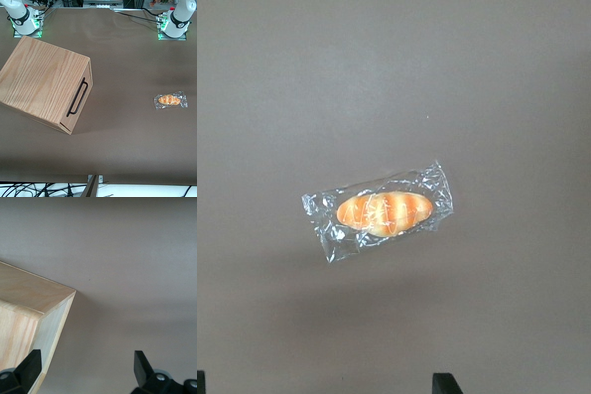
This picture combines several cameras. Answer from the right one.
How far forward must the end effector still travel before its fingertips draw level with the wrapped bun at (382, 211)?
38.7 centimeters.
to point at the wrapped bun at (382, 211) how must the gripper move in left right and up down
6.8 centimeters to the right, 2.2 centimeters up.
